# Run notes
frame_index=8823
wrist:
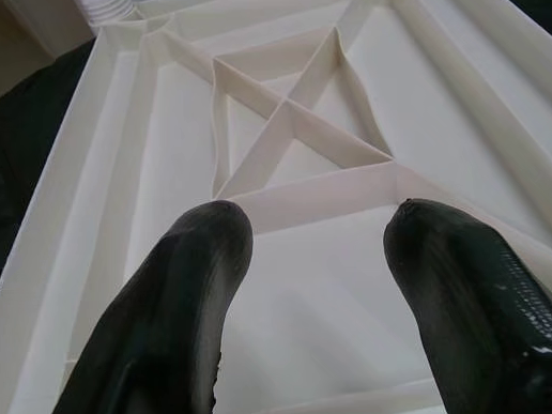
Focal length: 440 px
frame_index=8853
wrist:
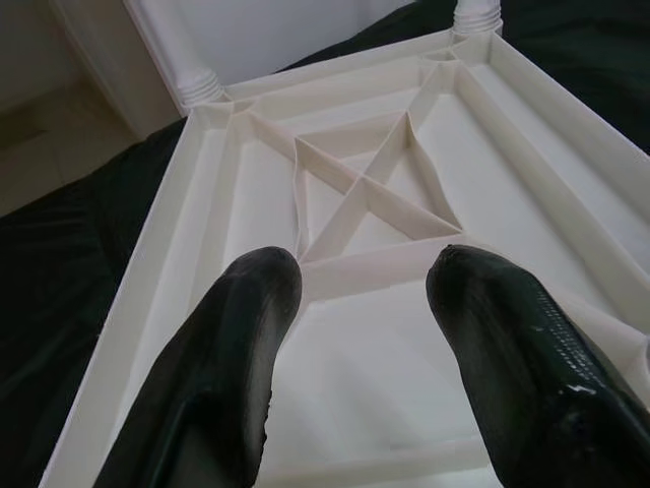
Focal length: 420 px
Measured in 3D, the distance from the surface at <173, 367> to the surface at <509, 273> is 0.058 m.
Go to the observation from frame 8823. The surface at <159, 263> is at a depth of 0.070 m.
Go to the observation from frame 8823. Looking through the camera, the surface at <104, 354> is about 0.060 m away.
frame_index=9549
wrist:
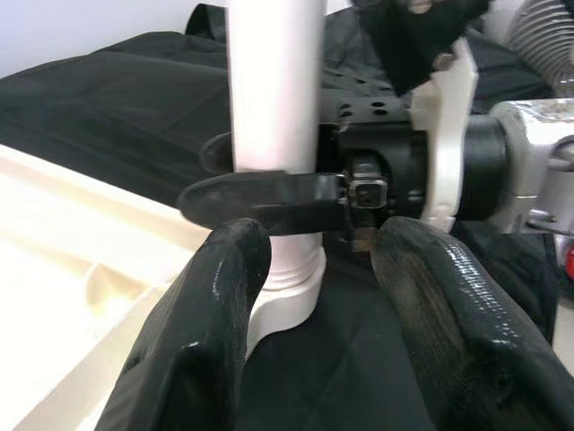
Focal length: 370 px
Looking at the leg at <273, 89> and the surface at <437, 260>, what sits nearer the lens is the surface at <437, 260>.
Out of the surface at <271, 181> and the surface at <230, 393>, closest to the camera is the surface at <230, 393>.
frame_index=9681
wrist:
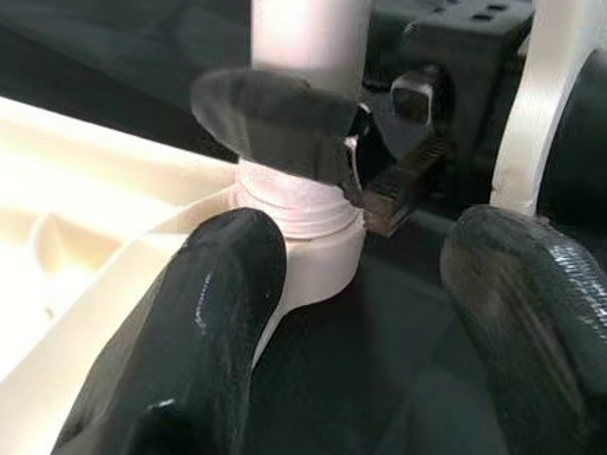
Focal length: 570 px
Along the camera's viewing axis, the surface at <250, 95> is 0.148 m out.
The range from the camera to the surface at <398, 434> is 0.203 m.
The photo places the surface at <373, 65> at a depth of 0.160 m.
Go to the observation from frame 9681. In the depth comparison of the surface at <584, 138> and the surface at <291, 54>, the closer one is the surface at <584, 138>.
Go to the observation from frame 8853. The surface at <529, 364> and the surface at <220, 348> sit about 0.046 m from each other.
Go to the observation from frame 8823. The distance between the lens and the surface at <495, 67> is 0.235 m.
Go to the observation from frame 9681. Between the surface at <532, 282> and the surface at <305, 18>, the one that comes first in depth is the surface at <532, 282>.
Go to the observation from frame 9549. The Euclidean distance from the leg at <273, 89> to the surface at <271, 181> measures 0.037 m.
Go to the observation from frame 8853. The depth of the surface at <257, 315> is 0.071 m.
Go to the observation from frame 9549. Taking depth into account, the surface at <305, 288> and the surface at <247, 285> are 0.136 m apart.
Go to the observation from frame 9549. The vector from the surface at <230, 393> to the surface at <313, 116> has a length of 0.117 m.
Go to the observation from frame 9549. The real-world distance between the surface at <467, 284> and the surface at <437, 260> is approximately 0.007 m.
